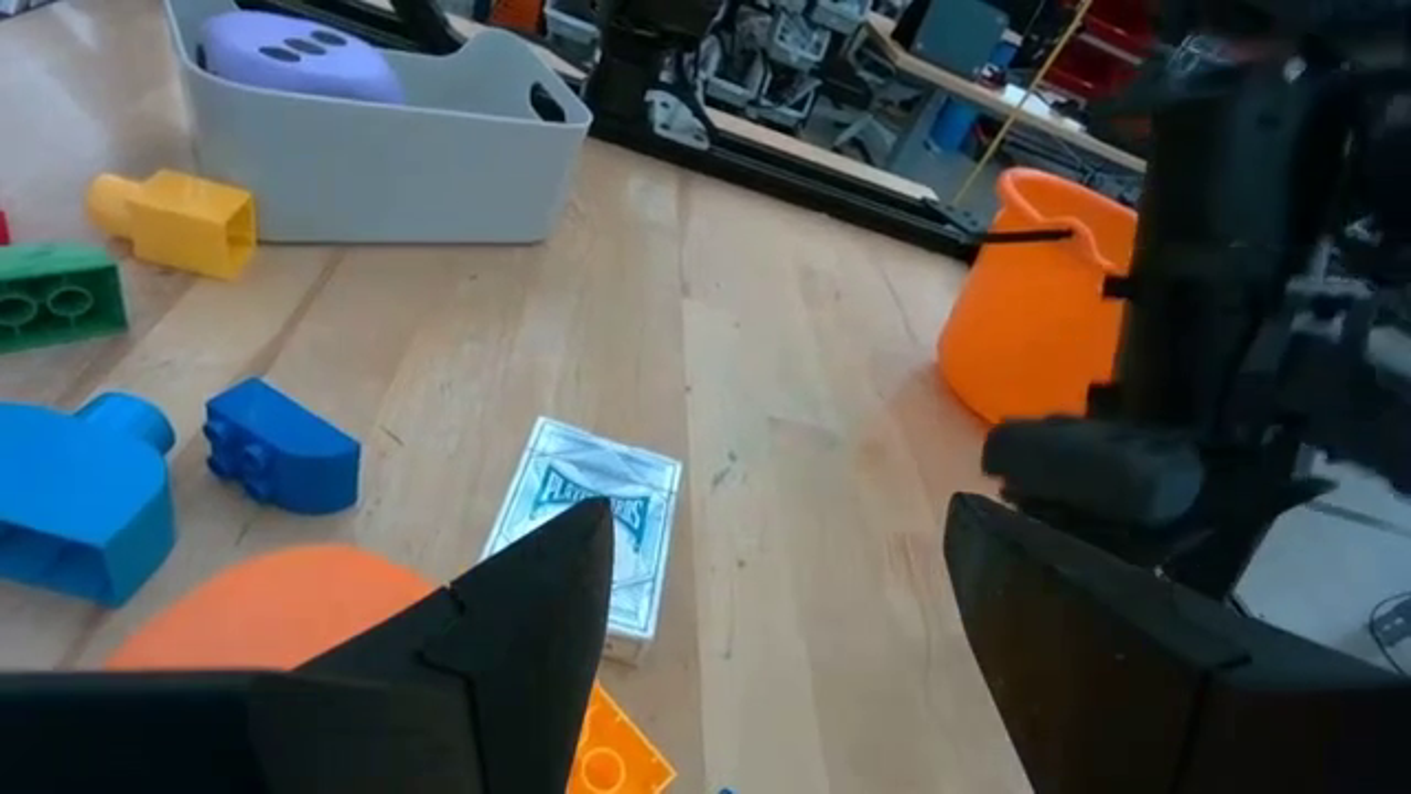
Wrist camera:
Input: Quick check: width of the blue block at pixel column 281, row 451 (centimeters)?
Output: 3.6 centimeters
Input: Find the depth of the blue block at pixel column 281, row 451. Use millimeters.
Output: 234 millimeters
